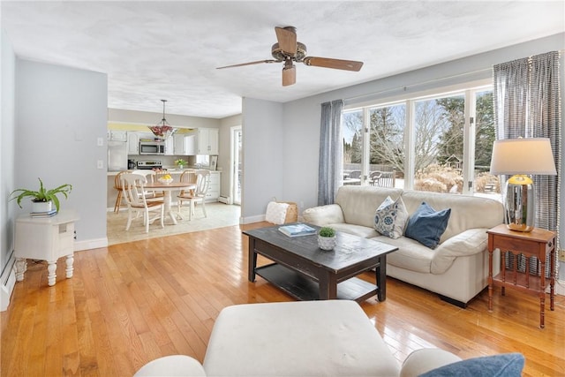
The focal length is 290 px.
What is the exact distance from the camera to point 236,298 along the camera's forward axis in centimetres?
255

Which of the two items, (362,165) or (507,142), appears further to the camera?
(362,165)

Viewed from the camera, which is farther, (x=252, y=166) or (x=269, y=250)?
(x=252, y=166)

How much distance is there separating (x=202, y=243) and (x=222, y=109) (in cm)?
370

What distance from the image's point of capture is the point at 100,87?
3.82 meters

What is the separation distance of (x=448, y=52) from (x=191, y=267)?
371 cm

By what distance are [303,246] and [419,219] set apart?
53.9 inches

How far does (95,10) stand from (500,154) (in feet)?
11.3

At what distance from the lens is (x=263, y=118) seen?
5625 millimetres

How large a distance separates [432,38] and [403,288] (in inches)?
96.0

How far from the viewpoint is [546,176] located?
2.61 m

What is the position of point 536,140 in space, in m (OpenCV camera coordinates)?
(1.96, -0.37, 2.21)

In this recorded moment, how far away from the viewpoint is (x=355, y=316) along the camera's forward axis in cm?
144

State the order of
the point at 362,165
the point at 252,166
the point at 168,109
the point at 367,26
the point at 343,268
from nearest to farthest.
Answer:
1. the point at 343,268
2. the point at 367,26
3. the point at 362,165
4. the point at 252,166
5. the point at 168,109

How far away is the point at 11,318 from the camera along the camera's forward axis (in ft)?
7.18

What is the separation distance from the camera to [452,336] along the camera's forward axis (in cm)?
201

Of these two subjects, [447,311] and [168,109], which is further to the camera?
[168,109]

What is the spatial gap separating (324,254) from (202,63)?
9.05 feet

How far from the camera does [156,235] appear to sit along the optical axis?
4590 millimetres

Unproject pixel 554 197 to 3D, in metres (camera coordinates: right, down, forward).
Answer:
(2.46, 0.08, 2.59)

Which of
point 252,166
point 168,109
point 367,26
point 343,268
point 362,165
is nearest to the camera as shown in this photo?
point 343,268

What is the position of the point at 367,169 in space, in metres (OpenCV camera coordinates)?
(1.31, -0.30, 4.41)

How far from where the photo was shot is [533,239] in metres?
2.11
